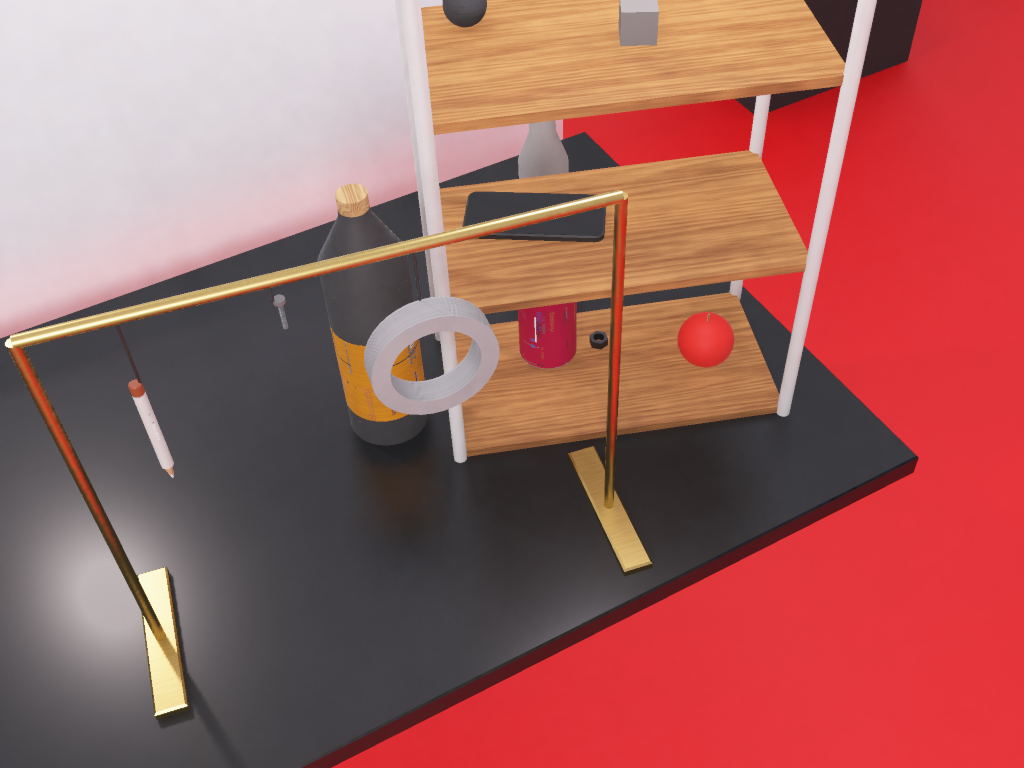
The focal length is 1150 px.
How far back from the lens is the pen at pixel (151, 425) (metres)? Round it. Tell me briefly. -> 0.9 m.
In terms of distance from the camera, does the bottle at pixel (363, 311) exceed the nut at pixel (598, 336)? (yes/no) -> no
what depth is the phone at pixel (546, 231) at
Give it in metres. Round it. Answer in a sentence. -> I'd say 1.1 m.
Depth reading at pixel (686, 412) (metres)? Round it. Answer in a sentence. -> I'd say 1.3 m.
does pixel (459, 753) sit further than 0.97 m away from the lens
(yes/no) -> yes
